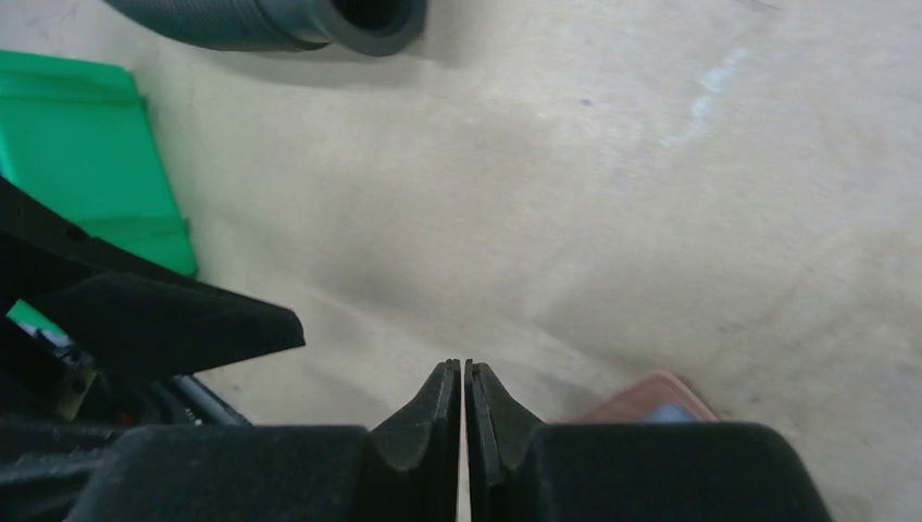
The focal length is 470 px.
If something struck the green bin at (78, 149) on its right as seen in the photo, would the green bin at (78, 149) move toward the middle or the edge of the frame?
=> The edge.
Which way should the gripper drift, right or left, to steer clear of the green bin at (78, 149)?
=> Right.
